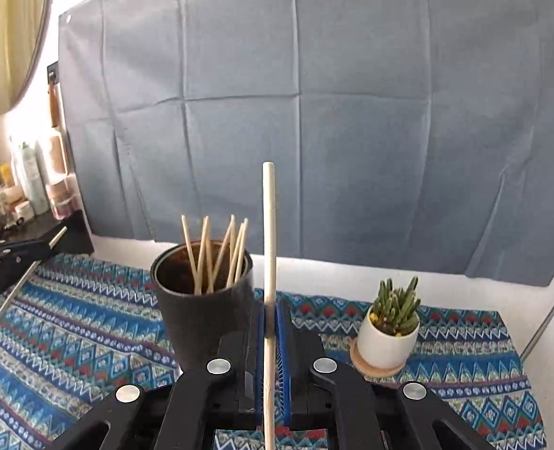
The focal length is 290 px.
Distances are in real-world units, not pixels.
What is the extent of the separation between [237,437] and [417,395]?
0.287 meters

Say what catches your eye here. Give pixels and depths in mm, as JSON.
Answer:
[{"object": "dark cylindrical holder", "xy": [208, 311], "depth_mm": 257}, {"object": "blue patterned cloth", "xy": [74, 325], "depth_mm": 399}, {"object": "white pot", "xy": [391, 330], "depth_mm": 324}]

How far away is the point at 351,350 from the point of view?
0.370 metres

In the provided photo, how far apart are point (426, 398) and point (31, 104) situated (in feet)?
3.215

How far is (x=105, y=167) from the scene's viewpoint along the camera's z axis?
596 mm

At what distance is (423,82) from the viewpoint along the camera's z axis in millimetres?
376

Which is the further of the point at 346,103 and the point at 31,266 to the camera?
the point at 346,103

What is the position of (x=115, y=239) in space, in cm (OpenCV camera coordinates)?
(-42.5, 3.6, 68.8)

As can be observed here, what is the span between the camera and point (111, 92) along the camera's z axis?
1.662 ft

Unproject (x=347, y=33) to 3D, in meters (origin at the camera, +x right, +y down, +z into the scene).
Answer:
(0.111, -0.298, 0.374)

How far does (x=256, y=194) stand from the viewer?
532 millimetres

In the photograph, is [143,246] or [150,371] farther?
[143,246]

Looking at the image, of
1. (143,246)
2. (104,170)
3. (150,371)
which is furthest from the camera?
(143,246)

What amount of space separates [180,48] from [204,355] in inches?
19.52

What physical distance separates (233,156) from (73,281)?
1.407 ft

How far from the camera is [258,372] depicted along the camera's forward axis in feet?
0.251

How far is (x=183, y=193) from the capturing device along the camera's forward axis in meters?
0.570

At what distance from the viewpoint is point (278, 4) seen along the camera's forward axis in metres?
0.374
